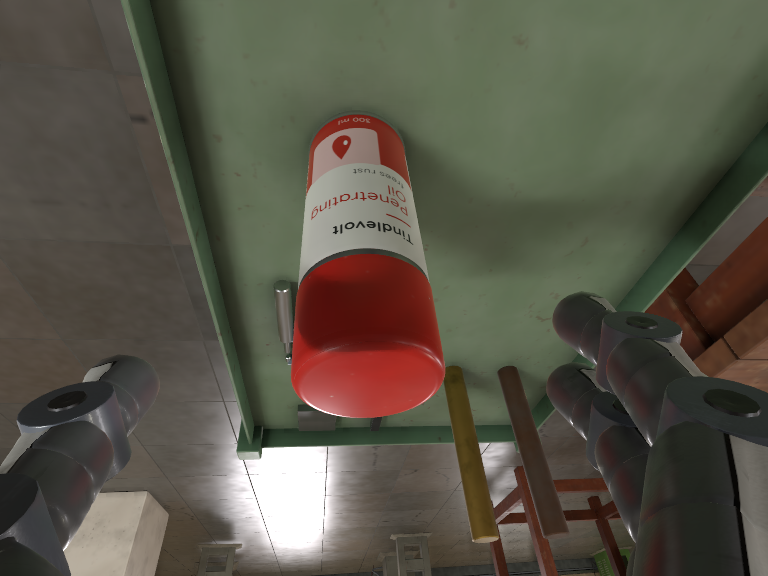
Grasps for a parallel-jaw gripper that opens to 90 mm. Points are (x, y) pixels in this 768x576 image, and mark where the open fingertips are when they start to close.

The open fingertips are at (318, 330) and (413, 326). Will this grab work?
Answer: No

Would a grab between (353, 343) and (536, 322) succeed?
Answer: No

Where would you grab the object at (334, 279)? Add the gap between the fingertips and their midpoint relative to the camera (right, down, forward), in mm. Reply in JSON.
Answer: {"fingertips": [[271, 329], [458, 319]], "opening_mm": 85, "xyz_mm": [-8, 16, 193]}

